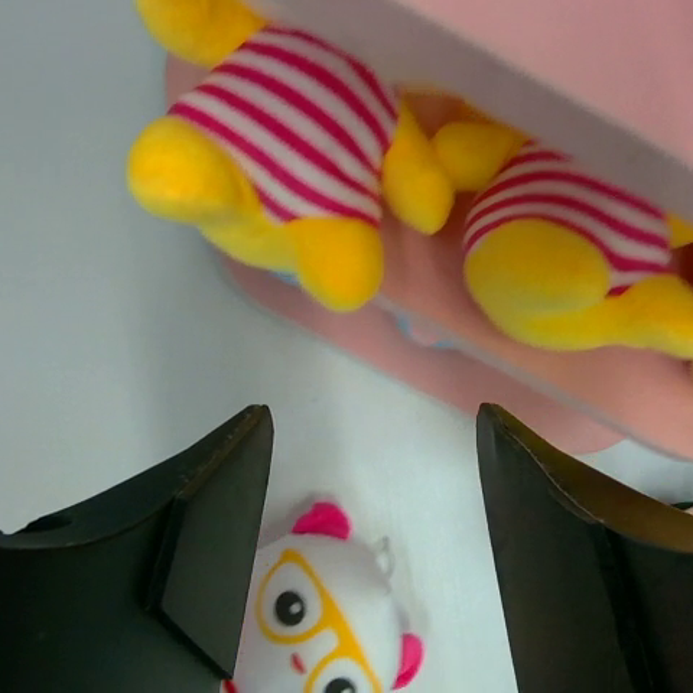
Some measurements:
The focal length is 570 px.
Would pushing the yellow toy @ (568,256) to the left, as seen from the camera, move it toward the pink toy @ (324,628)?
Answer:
yes
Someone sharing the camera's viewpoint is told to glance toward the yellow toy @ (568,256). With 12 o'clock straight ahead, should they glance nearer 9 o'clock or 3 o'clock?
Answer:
3 o'clock
